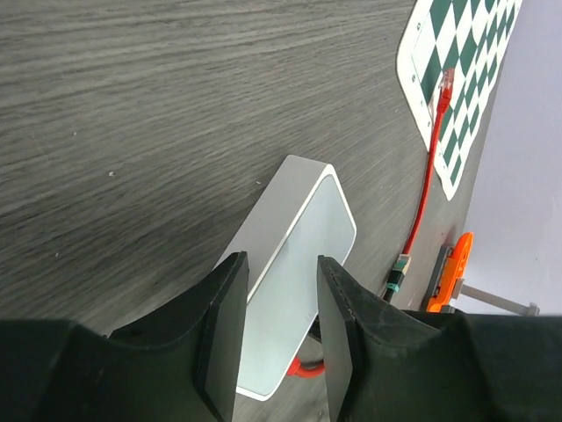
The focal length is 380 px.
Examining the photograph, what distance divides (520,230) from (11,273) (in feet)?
2.618

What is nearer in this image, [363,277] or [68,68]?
[68,68]

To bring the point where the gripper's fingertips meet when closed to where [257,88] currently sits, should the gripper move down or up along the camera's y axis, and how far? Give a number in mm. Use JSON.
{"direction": "up", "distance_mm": 67}

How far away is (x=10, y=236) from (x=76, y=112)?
0.035 meters

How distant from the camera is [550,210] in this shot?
25.79 inches

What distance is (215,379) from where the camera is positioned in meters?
0.081

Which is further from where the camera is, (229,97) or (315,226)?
(315,226)

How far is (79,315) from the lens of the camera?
116 mm

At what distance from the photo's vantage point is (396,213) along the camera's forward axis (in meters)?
0.345

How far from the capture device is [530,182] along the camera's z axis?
65.5 cm

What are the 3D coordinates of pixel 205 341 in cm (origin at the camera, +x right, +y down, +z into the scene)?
(-1.5, 2.5, 7.4)

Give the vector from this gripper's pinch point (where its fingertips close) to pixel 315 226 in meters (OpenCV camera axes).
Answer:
(0.017, -0.012, 0.027)

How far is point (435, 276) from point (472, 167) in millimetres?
189

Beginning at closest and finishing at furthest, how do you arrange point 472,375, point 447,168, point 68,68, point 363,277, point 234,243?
point 472,375
point 68,68
point 234,243
point 363,277
point 447,168

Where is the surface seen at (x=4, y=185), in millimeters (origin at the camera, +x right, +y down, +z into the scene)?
(-66, -6, 91)

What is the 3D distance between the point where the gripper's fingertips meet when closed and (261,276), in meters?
0.011

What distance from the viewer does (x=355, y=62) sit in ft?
0.680

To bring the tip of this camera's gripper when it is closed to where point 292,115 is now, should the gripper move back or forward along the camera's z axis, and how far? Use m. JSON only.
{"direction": "forward", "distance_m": 0.026}

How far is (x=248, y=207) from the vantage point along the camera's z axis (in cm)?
16.8

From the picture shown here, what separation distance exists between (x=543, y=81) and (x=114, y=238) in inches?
27.37

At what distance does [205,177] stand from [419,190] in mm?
297

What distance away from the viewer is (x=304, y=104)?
18.0cm

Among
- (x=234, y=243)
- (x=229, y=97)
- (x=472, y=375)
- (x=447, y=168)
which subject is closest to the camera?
(x=472, y=375)

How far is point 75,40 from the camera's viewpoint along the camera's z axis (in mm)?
94

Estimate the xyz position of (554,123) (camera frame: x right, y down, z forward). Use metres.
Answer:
(0.442, -0.141, 0.600)

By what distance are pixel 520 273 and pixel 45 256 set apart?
2.752 feet

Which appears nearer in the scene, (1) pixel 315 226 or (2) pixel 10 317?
(2) pixel 10 317
